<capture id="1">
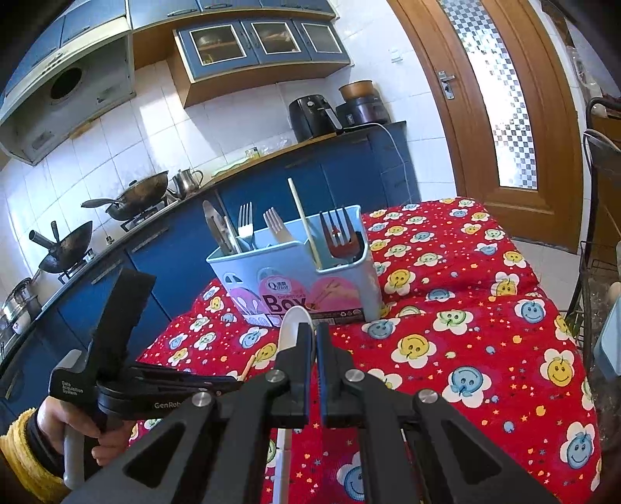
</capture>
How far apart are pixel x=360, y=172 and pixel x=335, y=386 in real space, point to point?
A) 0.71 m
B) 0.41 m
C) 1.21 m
C

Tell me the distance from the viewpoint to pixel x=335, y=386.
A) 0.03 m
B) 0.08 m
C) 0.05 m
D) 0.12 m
B

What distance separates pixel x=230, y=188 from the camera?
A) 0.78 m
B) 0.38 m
A

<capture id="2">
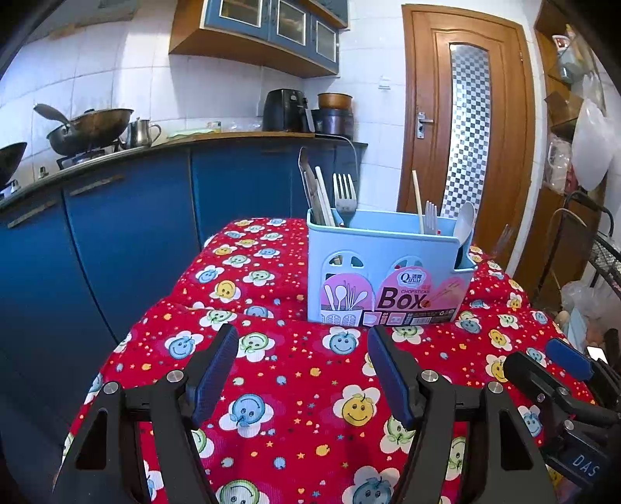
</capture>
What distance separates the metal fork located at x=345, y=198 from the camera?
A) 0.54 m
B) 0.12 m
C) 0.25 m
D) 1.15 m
C

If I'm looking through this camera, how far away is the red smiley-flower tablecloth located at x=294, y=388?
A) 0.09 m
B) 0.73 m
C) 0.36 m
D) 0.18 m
D

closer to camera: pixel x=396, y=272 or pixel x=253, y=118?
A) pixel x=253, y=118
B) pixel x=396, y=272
B

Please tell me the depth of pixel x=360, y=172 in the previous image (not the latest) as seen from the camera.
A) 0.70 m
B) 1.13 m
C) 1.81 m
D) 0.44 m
B

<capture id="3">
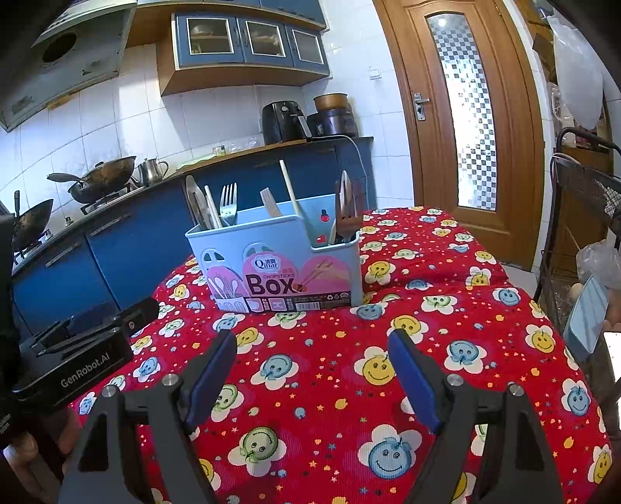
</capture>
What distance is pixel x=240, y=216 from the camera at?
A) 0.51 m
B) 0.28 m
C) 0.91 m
B

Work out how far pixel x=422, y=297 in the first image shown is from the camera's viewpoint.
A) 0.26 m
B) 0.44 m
A

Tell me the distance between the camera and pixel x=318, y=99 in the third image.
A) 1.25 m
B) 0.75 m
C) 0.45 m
A

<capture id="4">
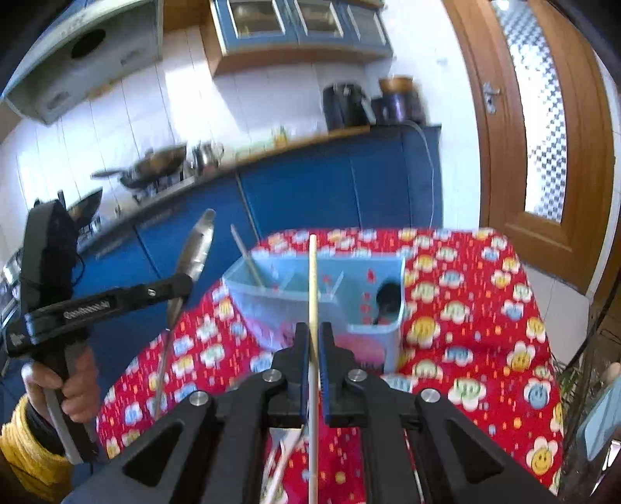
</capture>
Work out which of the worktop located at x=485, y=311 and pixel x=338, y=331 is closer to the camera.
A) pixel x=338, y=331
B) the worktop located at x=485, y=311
A

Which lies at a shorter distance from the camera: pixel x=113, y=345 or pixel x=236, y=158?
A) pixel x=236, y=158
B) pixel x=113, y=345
B

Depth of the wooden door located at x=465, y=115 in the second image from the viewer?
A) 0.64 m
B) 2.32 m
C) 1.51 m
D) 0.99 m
D

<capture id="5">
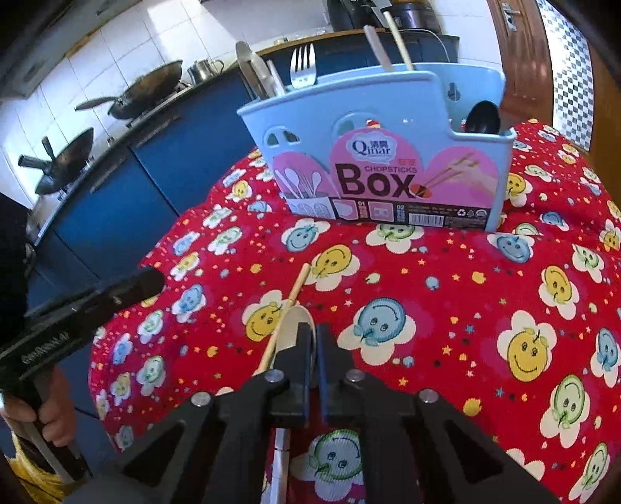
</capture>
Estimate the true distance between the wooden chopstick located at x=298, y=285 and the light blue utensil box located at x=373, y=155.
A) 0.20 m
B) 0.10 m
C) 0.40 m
B

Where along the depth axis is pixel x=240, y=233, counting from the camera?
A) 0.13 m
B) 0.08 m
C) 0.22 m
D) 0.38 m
C

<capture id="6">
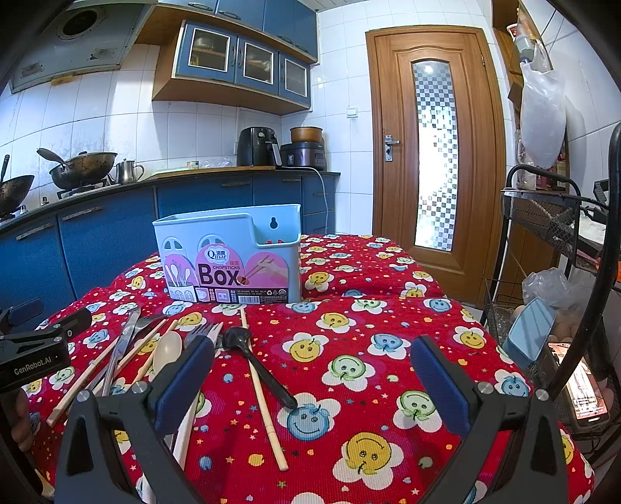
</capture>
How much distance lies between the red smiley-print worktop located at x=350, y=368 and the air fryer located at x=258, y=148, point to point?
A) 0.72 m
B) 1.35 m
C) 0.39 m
B

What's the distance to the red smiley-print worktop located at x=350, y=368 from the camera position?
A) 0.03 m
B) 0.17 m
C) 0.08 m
B

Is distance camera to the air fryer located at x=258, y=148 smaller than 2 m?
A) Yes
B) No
A

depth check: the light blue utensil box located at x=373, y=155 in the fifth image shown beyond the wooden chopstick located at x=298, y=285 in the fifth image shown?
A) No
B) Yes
A

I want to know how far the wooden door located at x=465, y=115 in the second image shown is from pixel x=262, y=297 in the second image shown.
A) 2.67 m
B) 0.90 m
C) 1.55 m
C

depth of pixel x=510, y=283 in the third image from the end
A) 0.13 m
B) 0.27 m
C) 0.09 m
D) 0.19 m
B

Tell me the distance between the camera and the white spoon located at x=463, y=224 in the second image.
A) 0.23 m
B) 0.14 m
A

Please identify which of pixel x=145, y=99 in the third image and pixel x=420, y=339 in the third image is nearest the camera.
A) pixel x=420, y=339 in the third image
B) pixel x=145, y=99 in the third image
A

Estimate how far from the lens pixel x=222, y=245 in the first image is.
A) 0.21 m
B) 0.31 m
B

